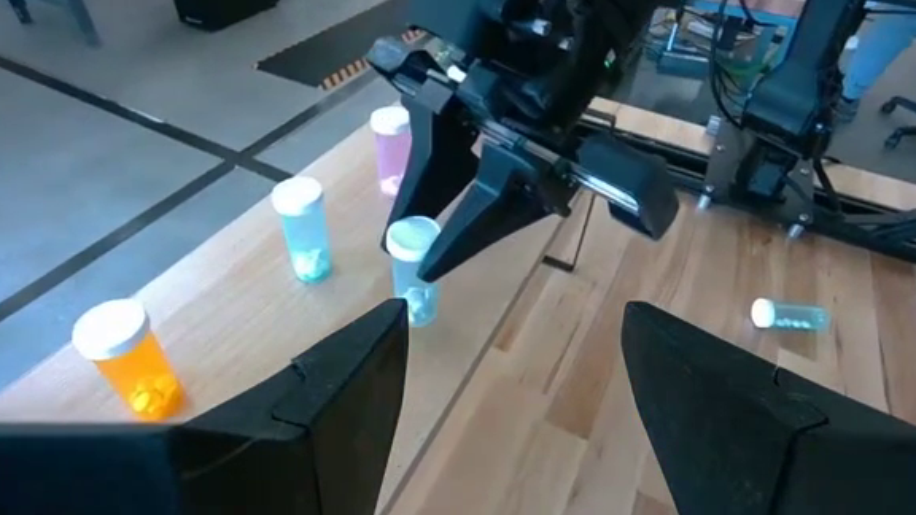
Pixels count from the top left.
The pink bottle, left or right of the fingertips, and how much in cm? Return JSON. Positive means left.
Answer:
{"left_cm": 7.3}
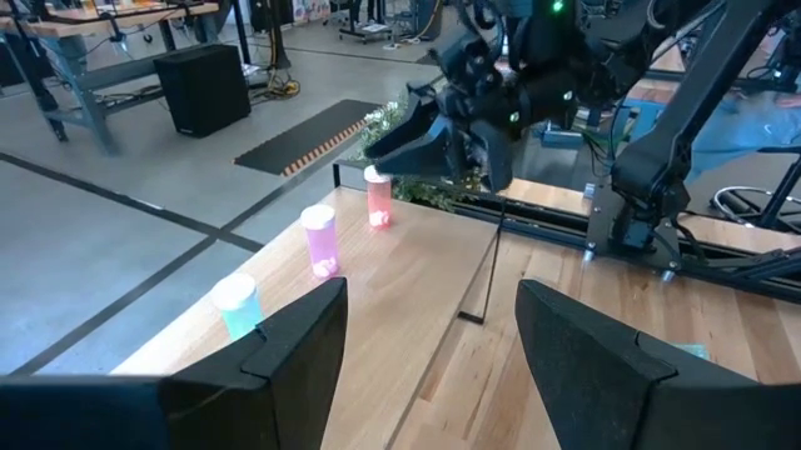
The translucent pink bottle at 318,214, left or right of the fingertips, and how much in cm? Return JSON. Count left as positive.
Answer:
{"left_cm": 8.0}
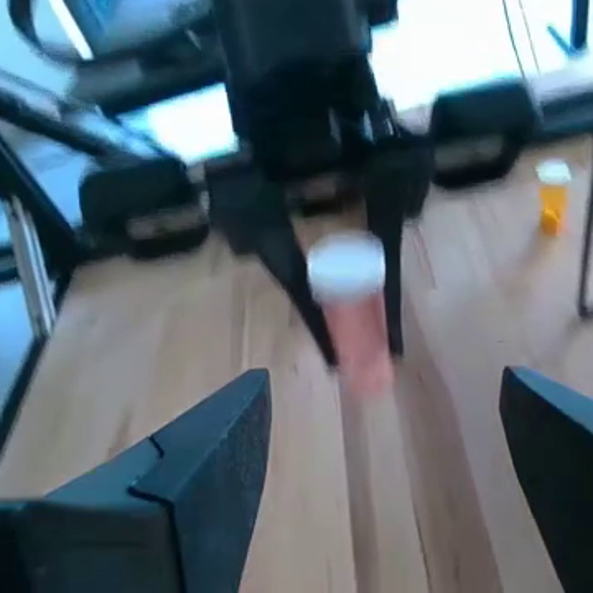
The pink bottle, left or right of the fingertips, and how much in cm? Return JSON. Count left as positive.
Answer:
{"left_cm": 1.1}
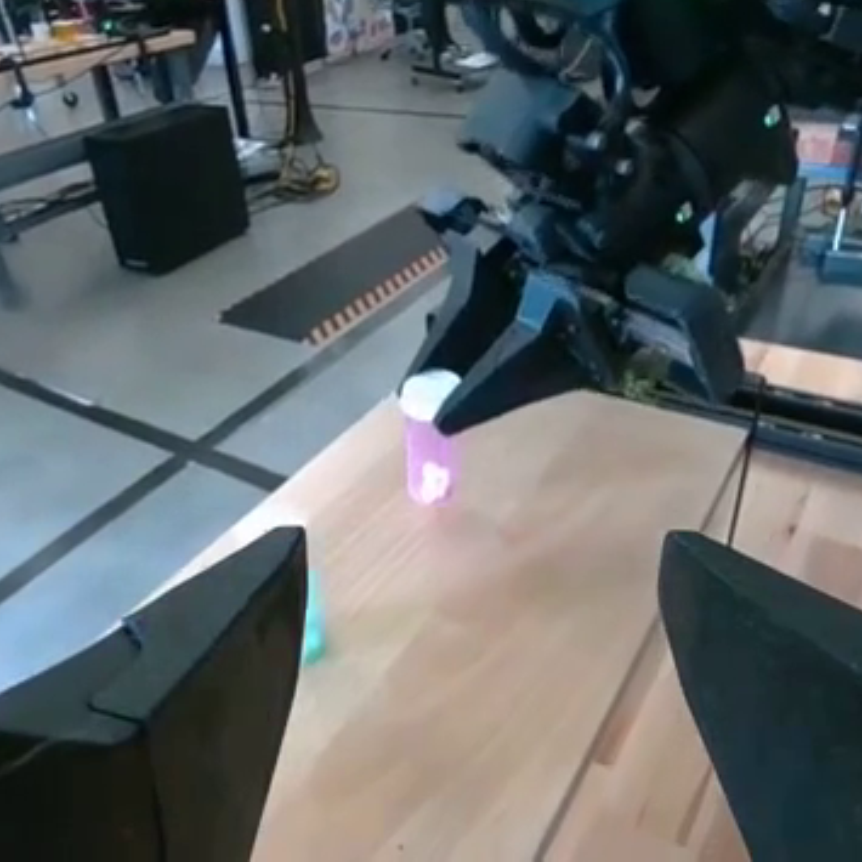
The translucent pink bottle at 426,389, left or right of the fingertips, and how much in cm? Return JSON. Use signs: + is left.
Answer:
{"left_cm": 1.2}
